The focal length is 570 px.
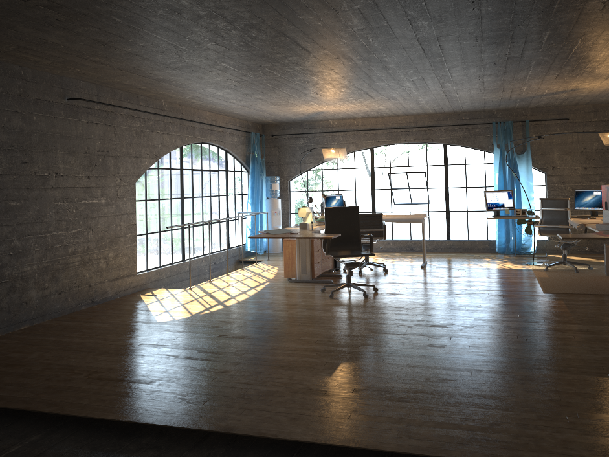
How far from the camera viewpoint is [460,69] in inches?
242

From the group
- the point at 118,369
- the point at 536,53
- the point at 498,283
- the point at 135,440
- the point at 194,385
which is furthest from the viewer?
the point at 498,283

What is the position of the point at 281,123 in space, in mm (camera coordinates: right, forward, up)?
(-447, 11120, 2071)

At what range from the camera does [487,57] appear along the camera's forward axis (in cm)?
554

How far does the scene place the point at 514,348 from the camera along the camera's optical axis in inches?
176

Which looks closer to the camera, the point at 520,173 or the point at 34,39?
the point at 34,39

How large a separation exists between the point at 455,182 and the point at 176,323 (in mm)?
17703

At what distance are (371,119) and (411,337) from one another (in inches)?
254

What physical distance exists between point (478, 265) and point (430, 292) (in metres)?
2.27

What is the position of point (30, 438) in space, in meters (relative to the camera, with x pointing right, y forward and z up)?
(-1.53, 3.34, -1.16)

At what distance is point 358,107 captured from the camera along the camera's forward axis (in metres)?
9.02

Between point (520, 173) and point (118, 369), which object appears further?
point (520, 173)

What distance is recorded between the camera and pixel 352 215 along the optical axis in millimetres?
6994

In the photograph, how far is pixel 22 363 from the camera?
14.7ft

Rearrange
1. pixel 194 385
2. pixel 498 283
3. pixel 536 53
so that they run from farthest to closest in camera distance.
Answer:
1. pixel 498 283
2. pixel 536 53
3. pixel 194 385

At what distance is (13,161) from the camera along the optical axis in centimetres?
538

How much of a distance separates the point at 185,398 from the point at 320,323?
2.01 meters

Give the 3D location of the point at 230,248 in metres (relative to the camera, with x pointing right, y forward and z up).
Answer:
(-1.30, 10.06, -0.33)

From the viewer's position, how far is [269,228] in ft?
36.2

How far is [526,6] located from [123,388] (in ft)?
12.4

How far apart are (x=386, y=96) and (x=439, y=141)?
106 inches

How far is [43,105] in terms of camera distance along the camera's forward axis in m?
5.70
